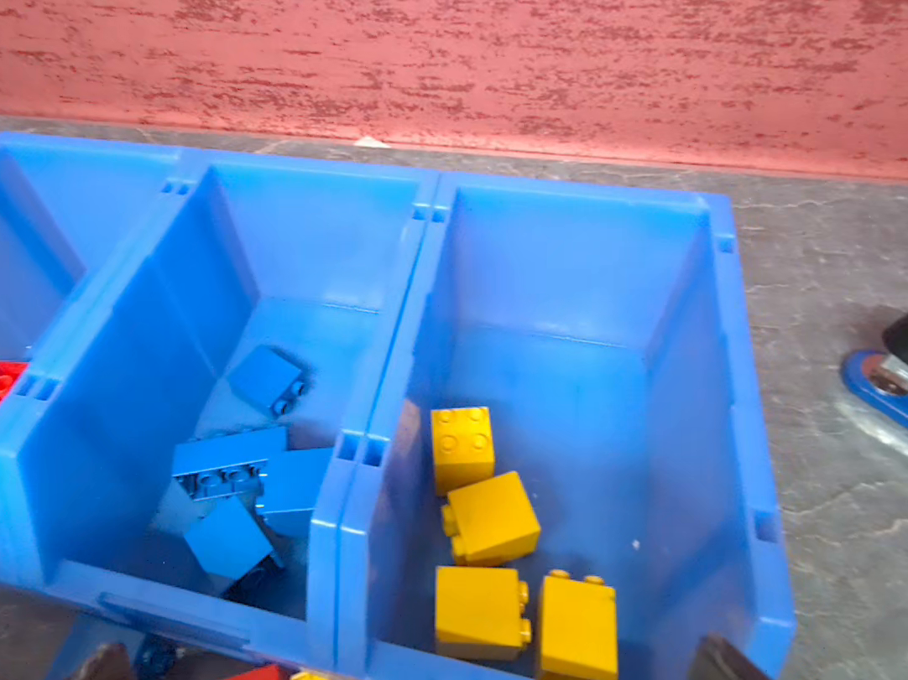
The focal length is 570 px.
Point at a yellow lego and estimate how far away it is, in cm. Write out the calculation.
Pixel: (576, 660)
Edges: (540, 629), (616, 633)
Size in pixels = sqrt((616 - 540)^2 + (633 - 629)^2) = 76 px
Actual size: about 3.3 cm
Distance from the camera = focal length * actual size / size in pixels = 570 * 3.3 / 76 = 24.8 cm
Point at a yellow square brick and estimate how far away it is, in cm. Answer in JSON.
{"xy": [459, 426], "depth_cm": 30.6}
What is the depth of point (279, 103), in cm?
56.3
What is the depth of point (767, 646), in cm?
18.3
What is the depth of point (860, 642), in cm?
27.3
